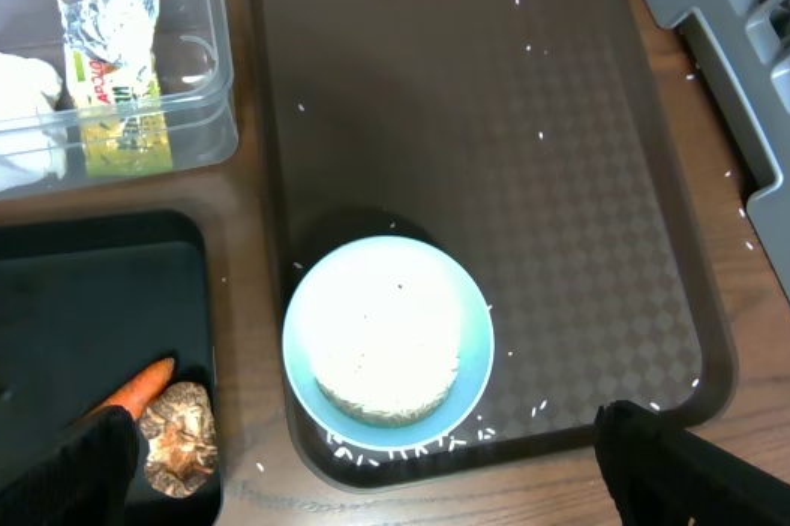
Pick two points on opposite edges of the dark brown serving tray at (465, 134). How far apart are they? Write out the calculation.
Physical span ≈ 30.5 cm
Edge pixels: (272, 242), (687, 202)
Span in pixels = √((687 - 272)² + (242 - 202)²) = 417 px
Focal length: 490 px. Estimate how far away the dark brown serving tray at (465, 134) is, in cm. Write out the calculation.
Distance = focal length · physical span / span in pixels = 490 · 30.5 / 417 = 35.8 cm
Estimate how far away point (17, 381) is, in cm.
29.3
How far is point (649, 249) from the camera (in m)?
0.349
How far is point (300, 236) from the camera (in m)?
0.329
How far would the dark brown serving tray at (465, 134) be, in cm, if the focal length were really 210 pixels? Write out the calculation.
Distance = focal length · physical span / span in pixels = 210 · 30.5 / 417 = 15.4 cm
